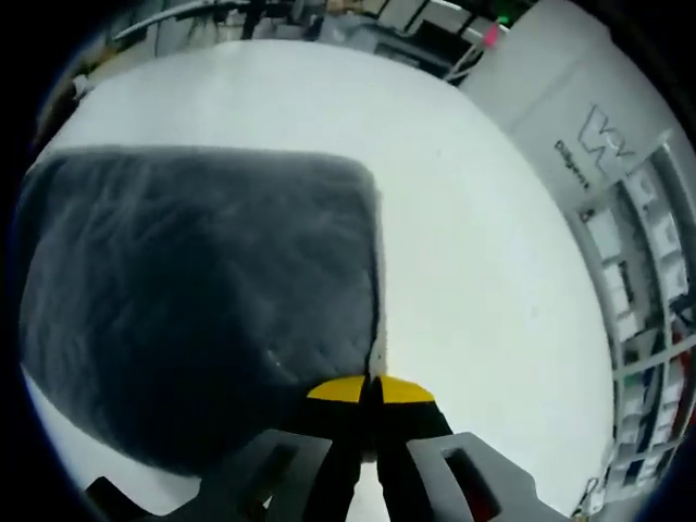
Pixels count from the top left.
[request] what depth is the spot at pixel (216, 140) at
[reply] roughly 14 cm
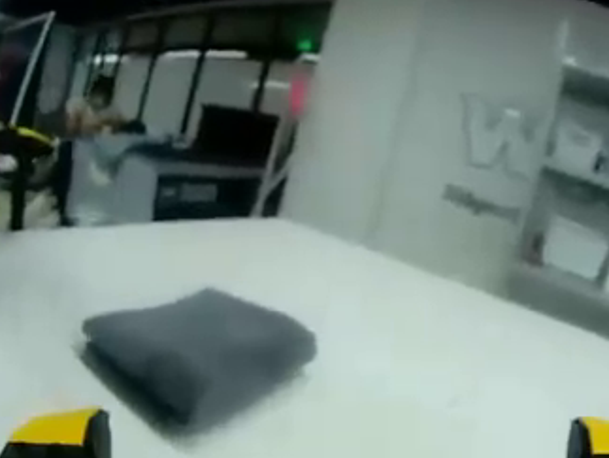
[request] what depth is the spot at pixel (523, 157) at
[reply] roughly 229 cm
